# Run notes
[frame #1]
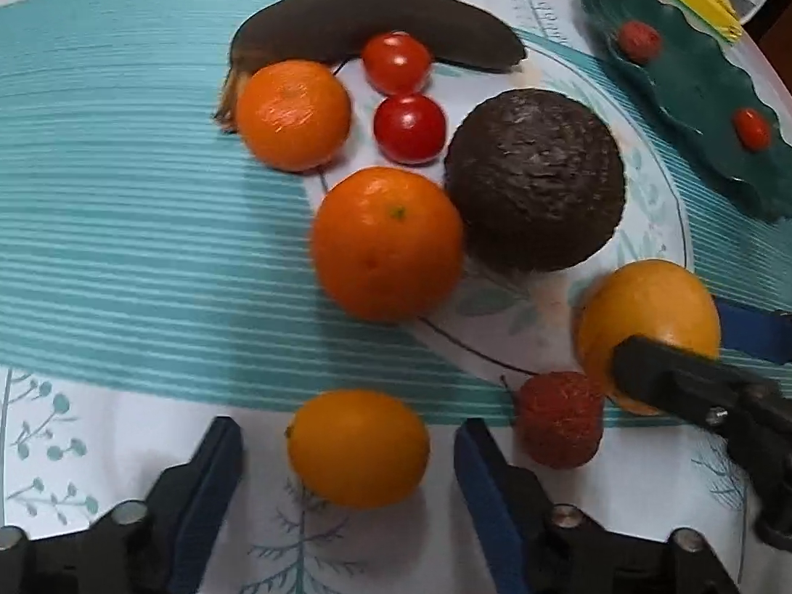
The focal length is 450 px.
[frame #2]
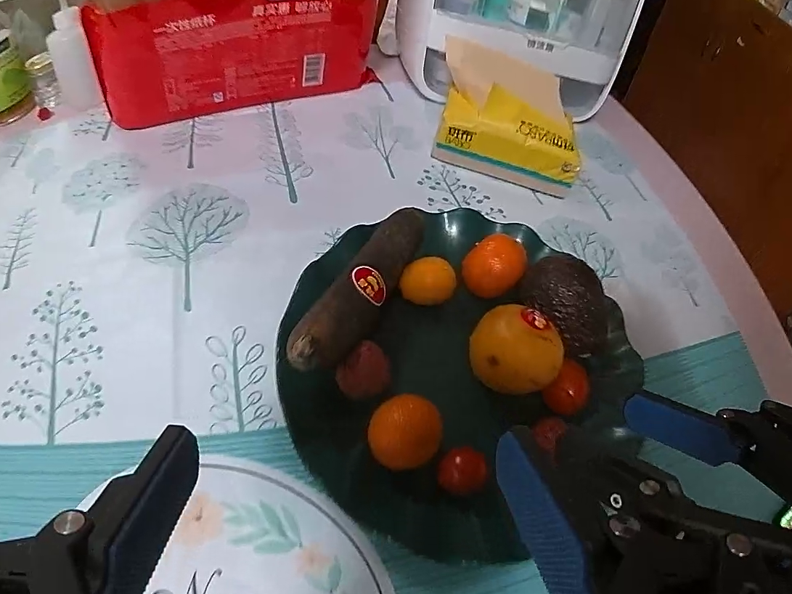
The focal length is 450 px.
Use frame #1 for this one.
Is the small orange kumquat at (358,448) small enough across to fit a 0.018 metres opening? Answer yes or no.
No
